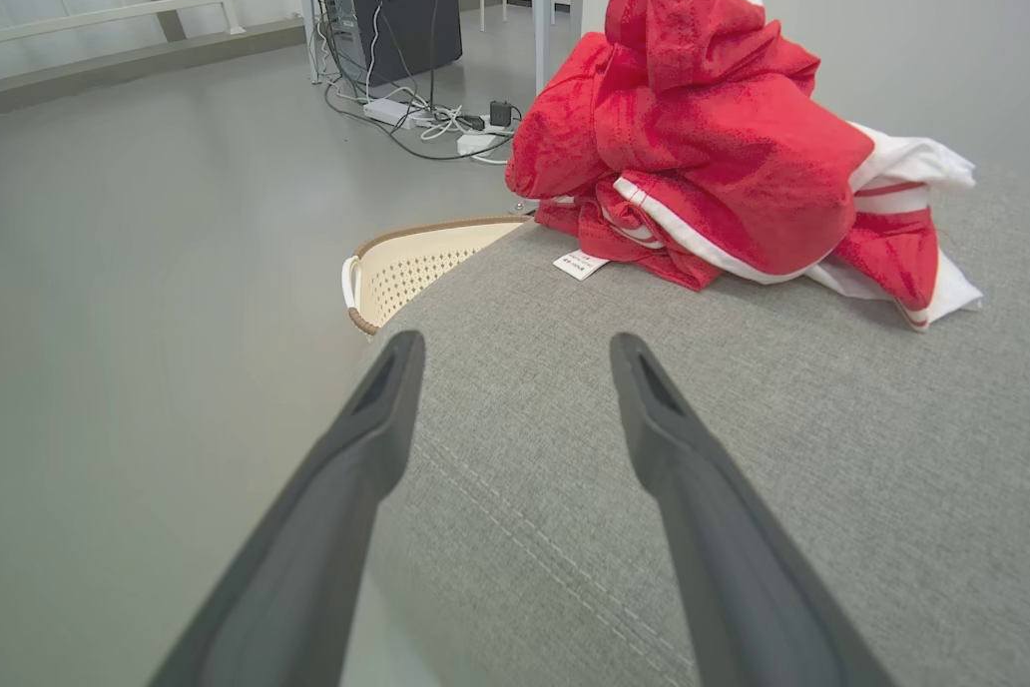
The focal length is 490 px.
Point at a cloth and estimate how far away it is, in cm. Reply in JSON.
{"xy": [687, 164], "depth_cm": 23.3}
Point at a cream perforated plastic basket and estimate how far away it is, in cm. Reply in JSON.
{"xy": [394, 266], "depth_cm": 78.2}
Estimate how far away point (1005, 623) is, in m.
0.136
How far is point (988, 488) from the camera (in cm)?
16.3
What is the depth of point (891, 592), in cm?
14.7
